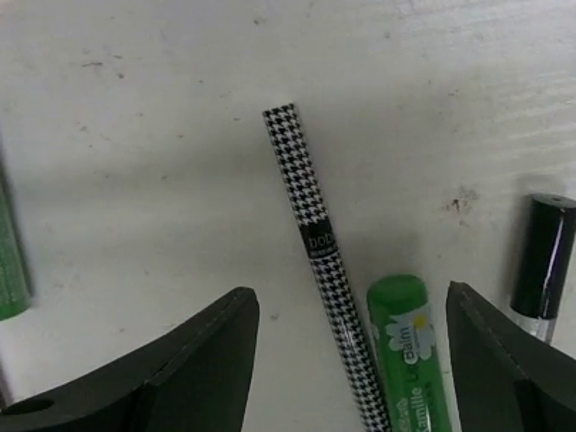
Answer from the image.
If the gripper heads right from where it is now, is it moving toward the green tube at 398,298?
A: No
B: Yes
Answer: B
The gripper won't move. Which way, right or left in this image, does the black cap at 549,228 have to travel to get in line with it?
A: right
B: left
Answer: B
In screen terms, is the black cap at 549,228 up or down from the green tube?
A: up
B: down
Answer: A
